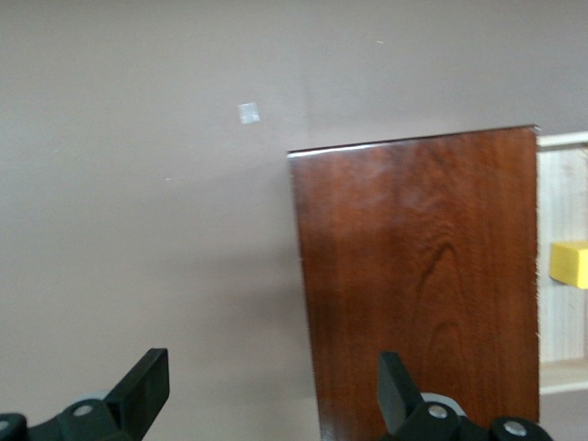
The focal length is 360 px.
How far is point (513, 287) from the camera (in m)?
0.385
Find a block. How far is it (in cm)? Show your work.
Location: (569, 265)
Endpoints: (568, 242), (568, 284)
Size in the image = 284 - 242 = 42 px
Actual size ~ 5.4 cm
Depth = focal length * actual size / size in the image = 360 * 5.4 / 42 = 46.3 cm
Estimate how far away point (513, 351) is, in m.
0.397
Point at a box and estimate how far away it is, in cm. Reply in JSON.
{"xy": [417, 276], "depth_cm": 38.1}
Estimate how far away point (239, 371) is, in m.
0.625
